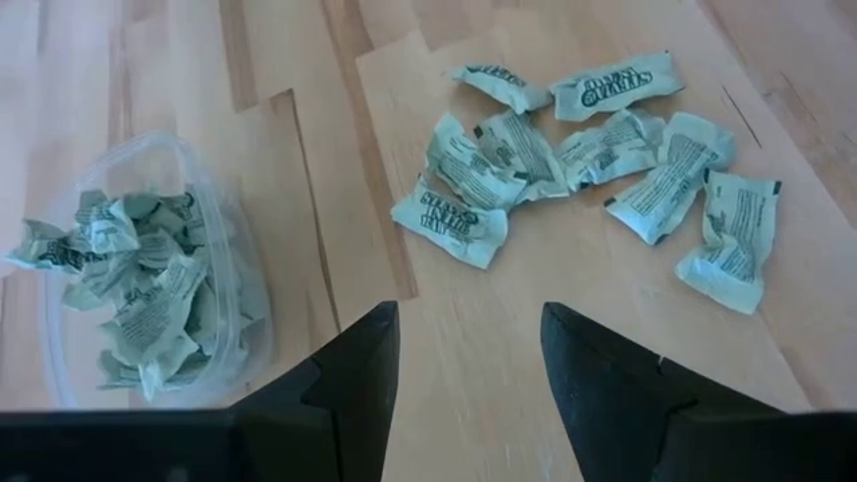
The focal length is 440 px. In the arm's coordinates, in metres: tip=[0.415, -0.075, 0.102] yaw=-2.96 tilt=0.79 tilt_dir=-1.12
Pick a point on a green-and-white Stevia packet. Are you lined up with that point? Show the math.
Green-and-white Stevia packet: at (718, 268)
Spot straight below the gripper: (510, 368)
Gap right in the image ≈ 0.084 m
Gap up in the image ≈ 0.033 m
Image right, in the arm's axes = (cos(yaw), sin(yaw)) = (cos(-2.96), sin(-2.96)) = (-0.984, -0.181)
Image up, in the arm's axes = (-sin(yaw), cos(yaw)) = (0.181, -0.984)
Move = gap right × image right + gap up × image up = 0.084 × (-0.984, -0.181) + 0.033 × (0.181, -0.984) = (-0.077, -0.048) m
Goal = tip + move = (0.415, -0.075) + (-0.077, -0.048) = (0.338, -0.123) m
Distance to move = √((-0.077)² + (-0.048)²) = 0.091 m
Lined up (within 0.02 m)? 0.091 ≥ 0.02, so no
